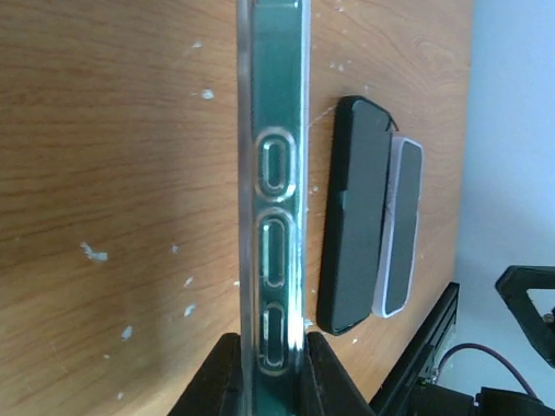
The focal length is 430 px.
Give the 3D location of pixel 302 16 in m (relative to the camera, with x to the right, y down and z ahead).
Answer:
(0.004, -0.029, 0.064)

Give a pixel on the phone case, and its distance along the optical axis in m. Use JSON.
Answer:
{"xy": [274, 70], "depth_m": 0.064}

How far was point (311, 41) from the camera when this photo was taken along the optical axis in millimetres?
227

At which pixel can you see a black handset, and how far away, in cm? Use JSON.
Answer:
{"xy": [350, 214], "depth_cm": 26.8}

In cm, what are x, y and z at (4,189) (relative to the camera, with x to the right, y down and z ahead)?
(-6.8, -0.4, 10.3)

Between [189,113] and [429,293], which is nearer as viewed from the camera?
[189,113]

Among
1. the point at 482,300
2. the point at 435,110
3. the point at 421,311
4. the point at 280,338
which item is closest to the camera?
the point at 280,338

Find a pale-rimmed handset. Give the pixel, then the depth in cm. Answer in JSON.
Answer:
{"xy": [402, 228], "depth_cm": 36.5}

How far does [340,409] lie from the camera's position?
0.200ft

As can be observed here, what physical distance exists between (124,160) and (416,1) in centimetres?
34.5

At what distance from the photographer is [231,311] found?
192 mm

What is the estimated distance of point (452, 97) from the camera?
562 mm

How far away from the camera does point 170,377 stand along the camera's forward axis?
0.162 metres

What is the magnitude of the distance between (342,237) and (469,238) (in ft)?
1.762

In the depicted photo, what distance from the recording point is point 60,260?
4.66 inches

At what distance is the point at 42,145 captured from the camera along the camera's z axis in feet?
0.362

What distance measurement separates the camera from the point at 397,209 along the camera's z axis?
1.150 ft

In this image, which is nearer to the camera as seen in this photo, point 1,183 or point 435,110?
point 1,183

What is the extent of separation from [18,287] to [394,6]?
328 millimetres
